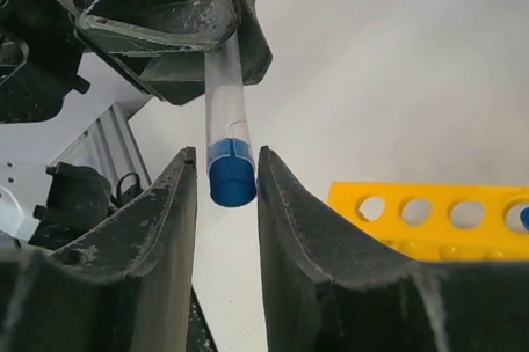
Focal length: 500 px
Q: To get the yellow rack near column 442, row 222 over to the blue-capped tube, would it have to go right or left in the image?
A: left
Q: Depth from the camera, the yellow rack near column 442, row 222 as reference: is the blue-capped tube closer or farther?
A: closer
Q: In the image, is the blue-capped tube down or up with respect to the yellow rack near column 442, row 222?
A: up
